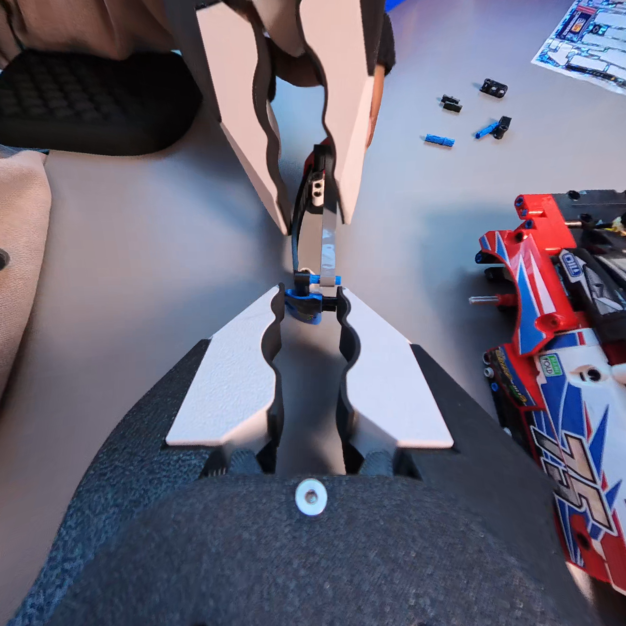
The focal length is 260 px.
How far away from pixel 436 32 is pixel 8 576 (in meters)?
0.546

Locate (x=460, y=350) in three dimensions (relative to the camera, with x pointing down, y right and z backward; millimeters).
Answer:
(23, 90, -161)

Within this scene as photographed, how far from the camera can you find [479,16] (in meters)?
0.310

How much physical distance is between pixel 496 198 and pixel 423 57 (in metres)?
0.195

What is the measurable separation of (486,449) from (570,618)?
26 millimetres

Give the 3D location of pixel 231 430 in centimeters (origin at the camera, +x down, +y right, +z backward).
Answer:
(2.9, -2.0, -6.5)

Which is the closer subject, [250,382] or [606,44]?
[250,382]

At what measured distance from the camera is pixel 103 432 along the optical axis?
143mm

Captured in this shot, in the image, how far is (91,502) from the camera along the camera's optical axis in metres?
0.052

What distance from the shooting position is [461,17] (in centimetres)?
30.8

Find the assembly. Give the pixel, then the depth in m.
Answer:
(327,237), 0.143 m

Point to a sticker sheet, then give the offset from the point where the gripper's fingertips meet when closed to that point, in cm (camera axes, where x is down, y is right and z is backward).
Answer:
(589, 44), offset (-27.7, 30.0, -13.2)

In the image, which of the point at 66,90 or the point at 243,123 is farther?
the point at 66,90

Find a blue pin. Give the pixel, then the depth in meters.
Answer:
(438, 140), 0.225 meters

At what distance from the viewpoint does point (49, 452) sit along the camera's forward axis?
0.139 metres

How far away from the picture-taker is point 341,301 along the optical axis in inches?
4.88

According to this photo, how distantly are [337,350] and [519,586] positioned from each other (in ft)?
0.405

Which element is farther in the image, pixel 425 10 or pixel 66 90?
pixel 425 10

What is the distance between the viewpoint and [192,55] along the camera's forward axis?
4.81 inches

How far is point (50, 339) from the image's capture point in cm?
16.2
